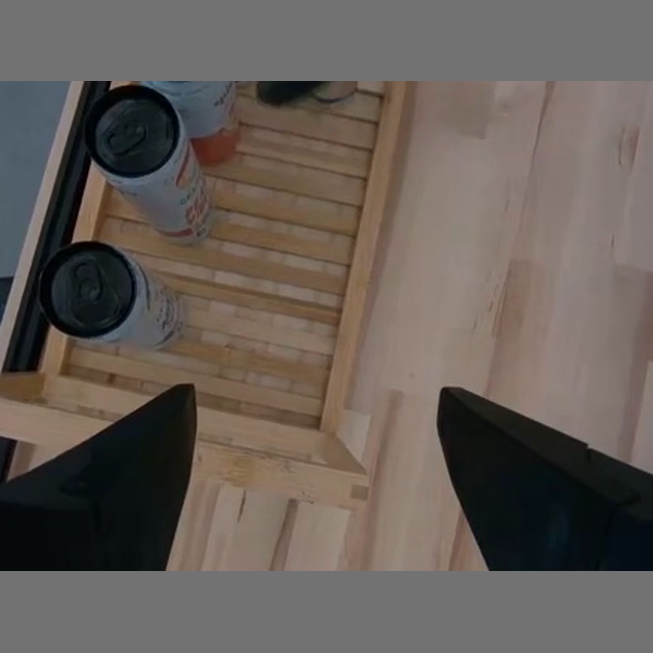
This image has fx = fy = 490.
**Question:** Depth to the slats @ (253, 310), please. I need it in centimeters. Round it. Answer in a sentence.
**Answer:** The slats @ (253, 310) are at a depth of 42 centimeters.

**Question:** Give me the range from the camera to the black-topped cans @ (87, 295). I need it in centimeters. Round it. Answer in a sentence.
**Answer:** In this image, the depth of the black-topped cans @ (87, 295) is roughly 26 centimeters.

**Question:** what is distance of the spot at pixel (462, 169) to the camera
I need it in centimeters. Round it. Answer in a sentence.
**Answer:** The camera sees the spot at pixel (462, 169) at a depth of 45 centimeters.

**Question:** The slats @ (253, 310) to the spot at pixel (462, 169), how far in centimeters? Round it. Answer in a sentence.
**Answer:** Between the slats @ (253, 310) and the spot at pixel (462, 169), the distance is 23 centimeters.

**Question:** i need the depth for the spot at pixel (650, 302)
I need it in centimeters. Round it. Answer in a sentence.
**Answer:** The camera's distance to the spot at pixel (650, 302) comes out to 46 centimeters.

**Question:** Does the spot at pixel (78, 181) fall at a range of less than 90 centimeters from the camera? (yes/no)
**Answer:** Yes

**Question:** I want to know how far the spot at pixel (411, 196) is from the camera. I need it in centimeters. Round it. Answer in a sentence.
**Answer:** Seen from the camera, the spot at pixel (411, 196) lies at a depth of 45 centimeters.

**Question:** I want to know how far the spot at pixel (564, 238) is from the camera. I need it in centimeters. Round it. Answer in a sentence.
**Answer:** The distance between the lens and the spot at pixel (564, 238) is 46 centimeters.

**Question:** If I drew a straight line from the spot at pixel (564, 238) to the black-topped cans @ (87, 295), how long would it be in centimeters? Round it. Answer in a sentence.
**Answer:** In the real scene, the spot at pixel (564, 238) and the black-topped cans @ (87, 295) are separated by 40 centimeters, point to point.

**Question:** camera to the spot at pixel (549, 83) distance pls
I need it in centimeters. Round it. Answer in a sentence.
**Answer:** The camera's distance to the spot at pixel (549, 83) comes out to 47 centimeters.

